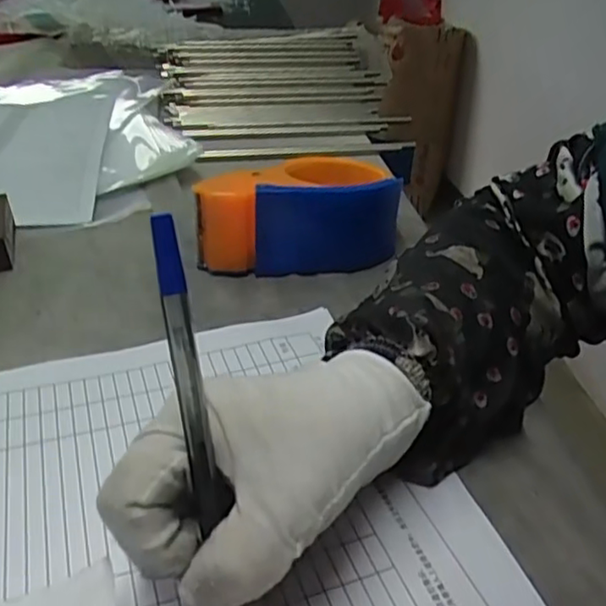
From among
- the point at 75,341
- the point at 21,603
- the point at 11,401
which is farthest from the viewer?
the point at 75,341

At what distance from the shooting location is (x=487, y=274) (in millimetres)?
298

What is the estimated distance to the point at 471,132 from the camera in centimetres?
274.0

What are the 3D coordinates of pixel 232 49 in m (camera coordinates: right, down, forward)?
(-0.096, -0.343, 0.845)

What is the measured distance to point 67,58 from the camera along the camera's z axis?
2.916 feet

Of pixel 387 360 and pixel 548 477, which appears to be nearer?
pixel 387 360

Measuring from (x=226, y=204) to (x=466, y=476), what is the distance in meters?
0.21

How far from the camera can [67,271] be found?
410 millimetres

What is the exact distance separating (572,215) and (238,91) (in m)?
0.55

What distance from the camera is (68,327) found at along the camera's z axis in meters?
0.36

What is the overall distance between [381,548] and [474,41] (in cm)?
259.0

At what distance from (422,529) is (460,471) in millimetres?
38

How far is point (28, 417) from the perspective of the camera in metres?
0.29

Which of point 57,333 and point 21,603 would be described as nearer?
point 21,603

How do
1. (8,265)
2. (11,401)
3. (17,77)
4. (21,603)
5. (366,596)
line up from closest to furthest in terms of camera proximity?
(21,603) < (366,596) < (11,401) < (8,265) < (17,77)

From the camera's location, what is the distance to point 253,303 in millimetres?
393

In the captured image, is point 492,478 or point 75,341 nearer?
point 492,478

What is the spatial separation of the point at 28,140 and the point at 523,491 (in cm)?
57.0

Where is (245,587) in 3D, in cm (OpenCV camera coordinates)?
(-1.7, 8.4, 18.5)

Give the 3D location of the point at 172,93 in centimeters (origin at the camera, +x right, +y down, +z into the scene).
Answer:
(-15.8, -25.3, 75.5)

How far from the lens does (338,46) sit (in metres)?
0.88

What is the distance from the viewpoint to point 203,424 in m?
0.19

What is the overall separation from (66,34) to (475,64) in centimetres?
201.0
